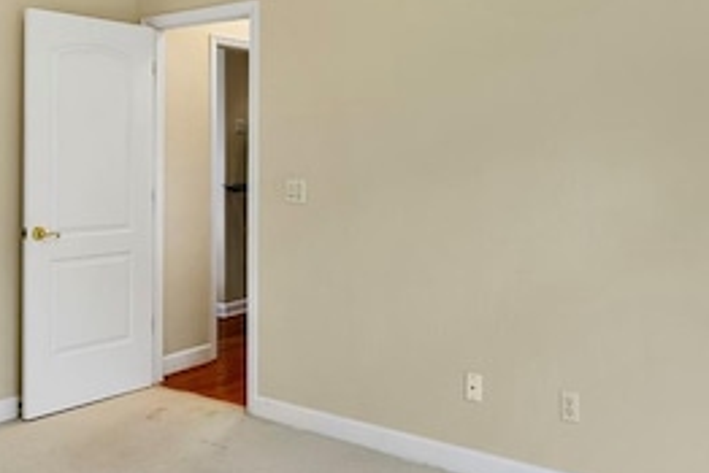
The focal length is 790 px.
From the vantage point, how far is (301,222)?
3947 mm

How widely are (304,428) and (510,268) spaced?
4.57ft

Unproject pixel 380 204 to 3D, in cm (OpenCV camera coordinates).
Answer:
(11, -16, 365)

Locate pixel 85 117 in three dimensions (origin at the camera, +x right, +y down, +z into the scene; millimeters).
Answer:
(-1453, -648, 4125)

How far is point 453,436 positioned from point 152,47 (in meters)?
2.68

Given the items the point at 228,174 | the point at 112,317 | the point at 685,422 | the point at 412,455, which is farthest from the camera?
the point at 228,174

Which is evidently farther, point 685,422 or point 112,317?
point 112,317

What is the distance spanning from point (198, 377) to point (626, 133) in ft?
10.1

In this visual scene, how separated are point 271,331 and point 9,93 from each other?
182 centimetres

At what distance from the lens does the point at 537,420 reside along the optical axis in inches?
130

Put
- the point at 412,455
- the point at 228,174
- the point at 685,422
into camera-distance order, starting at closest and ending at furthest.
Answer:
the point at 685,422
the point at 412,455
the point at 228,174

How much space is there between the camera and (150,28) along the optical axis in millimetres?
4411

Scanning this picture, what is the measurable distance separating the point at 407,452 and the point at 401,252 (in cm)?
89

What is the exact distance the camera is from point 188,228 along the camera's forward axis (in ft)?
16.5

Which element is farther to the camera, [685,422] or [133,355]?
[133,355]

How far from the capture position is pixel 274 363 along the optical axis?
4.10 meters

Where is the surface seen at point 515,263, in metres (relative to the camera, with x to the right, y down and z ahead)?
(0.65, 0.10, 3.28)

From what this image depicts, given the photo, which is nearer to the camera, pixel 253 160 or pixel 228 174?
pixel 253 160

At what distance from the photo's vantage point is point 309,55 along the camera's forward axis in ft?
12.5

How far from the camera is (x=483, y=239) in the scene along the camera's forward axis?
3354mm

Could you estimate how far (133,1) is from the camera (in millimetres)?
4528

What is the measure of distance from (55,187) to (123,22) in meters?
1.05

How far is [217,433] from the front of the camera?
392 centimetres
